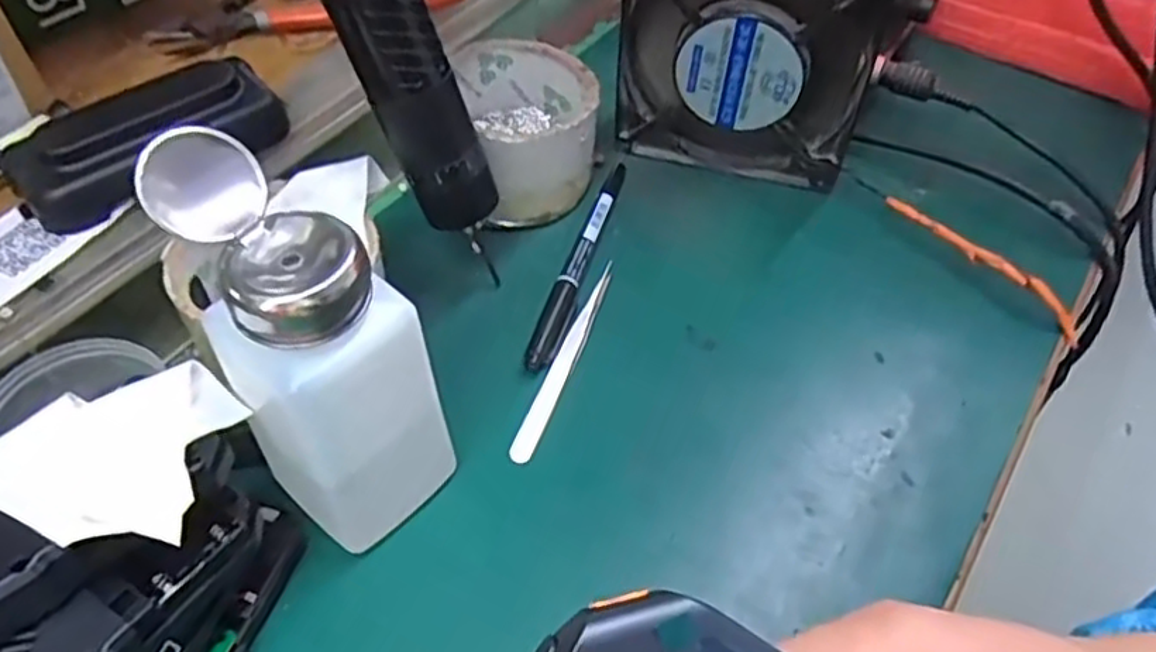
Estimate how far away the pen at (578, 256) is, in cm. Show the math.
Opposite edges: (624, 165), (531, 372)
Real size across the view ≈ 10.8 cm
Apparent size = sqrt((624 - 531)^2 + (372 - 165)^2) = 227 px
Focal length ≈ 840 px
Distance = focal length * real size / apparent size = 840 * 10.8 / 227 = 40.0 cm
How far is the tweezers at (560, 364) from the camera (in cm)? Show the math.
Opposite edges: (612, 264), (513, 463)
Real size across the view ≈ 9.7 cm
Apparent size = sqrt((612 - 513)^2 + (463 - 264)^2) = 222 px
Distance = focal length * real size / apparent size = 840 * 9.7 / 222 = 36.7 cm
